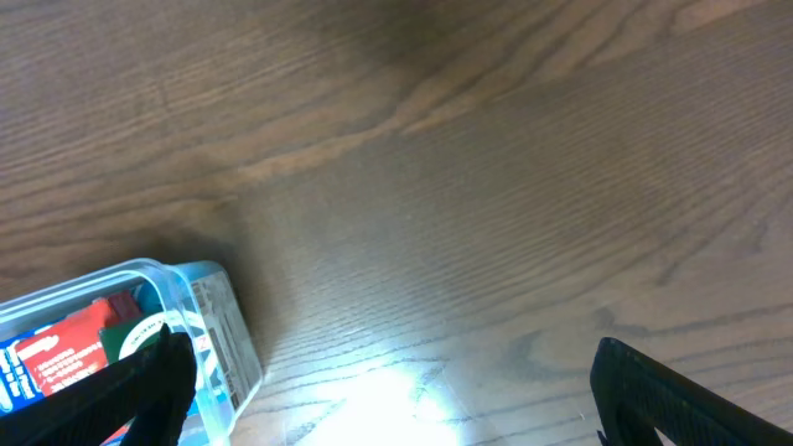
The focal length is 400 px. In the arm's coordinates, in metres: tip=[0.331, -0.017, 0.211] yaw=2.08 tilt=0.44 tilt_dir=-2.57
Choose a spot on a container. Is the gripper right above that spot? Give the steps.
Container: at (186, 291)
Going straight down, the gripper lands at: (403, 270)
Error right in the picture ~ -0.137 m
Error up in the picture ~ -0.007 m
Picture right, in the arm's axes = (cos(yaw), sin(yaw)) = (cos(2.08), sin(2.08)) = (-0.487, 0.873)
Picture up, in the arm's axes = (-sin(yaw), cos(yaw)) = (-0.873, -0.487)
Move = error right * picture right + error up * picture up = -0.137 * (-0.487, 0.873) + (-0.007) * (-0.873, -0.487) = (0.073, -0.116) m
New position = tip + move = (0.331, -0.017) + (0.073, -0.116) = (0.404, -0.133) m
Length of the move = sqrt(0.073**2 + (-0.116)**2) = 0.137 m
Lined up (within 0.02 m)? 0.137 >= 0.02, so no
